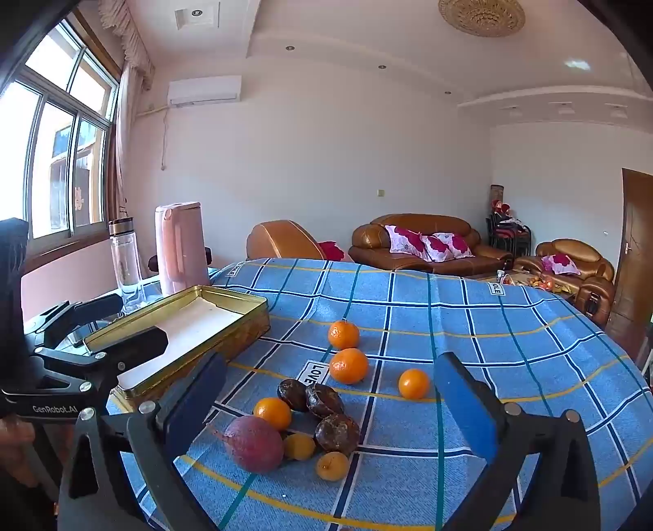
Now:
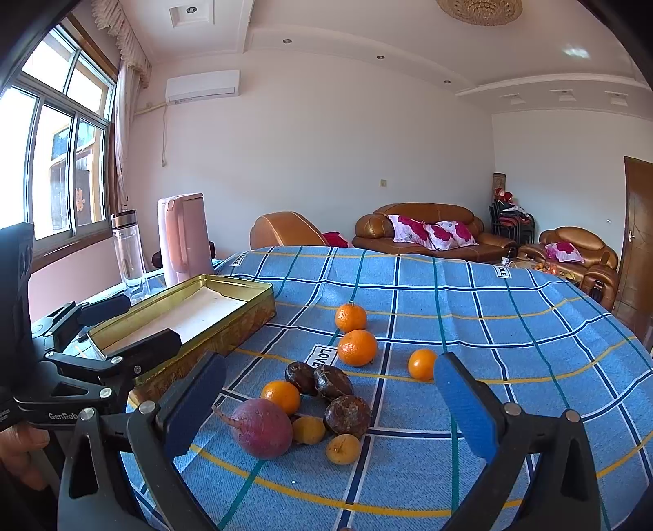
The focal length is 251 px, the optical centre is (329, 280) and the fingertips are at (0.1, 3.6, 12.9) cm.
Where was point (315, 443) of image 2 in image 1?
[305, 460]
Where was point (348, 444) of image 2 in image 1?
[337, 461]
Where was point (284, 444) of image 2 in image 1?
[275, 459]
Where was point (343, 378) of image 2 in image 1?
[334, 397]
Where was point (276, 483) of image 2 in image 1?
[268, 497]
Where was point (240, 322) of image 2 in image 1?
[234, 336]
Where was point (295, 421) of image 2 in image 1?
[286, 437]
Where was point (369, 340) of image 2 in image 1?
[361, 359]
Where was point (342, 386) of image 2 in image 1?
[332, 405]
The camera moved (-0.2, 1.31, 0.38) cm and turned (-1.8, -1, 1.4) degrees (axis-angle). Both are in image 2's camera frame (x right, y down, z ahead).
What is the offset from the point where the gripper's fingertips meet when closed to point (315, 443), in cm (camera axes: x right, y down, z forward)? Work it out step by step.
Same point in image 1: (305, 460)
Lens distortion: too large to triangulate
Depth ≈ 17.5 cm
Right of the camera ≈ -1.1 cm
Down from the camera ≈ 13.4 cm
Offset = (right, down, depth) - fingertips = (-1.1, 13.4, 17.5) - (0.1, 3.6, 12.9) = (-1.2, 9.8, 4.6) cm
Would the fingertips close on that exact spot? no
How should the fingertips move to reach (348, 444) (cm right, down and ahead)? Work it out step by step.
Same point in image 1: (337, 461)
Lens distortion: too large to triangulate
Depth ≈ 16.3 cm
Right of the camera ≈ 1.5 cm
Down from the camera ≈ 12.6 cm
Offset = (right, down, depth) - fingertips = (1.5, 12.6, 16.3) - (0.1, 3.6, 12.9) = (1.4, 9.0, 3.4) cm
Would the fingertips close on that exact spot? no
